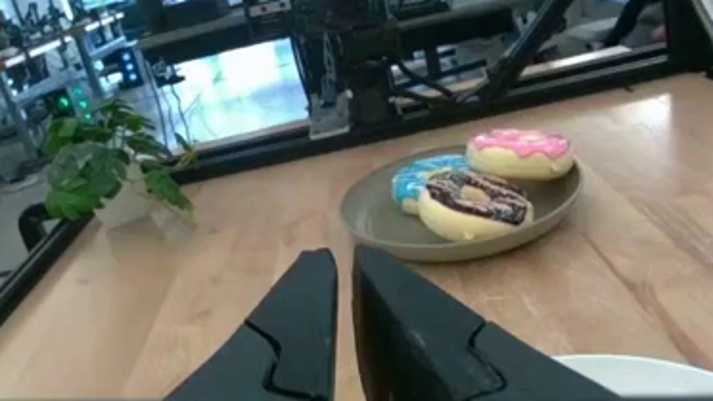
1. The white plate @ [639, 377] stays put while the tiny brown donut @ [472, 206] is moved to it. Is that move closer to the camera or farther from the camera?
closer
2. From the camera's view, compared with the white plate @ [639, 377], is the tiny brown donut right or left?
left
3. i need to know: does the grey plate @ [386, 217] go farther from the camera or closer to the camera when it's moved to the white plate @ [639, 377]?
closer
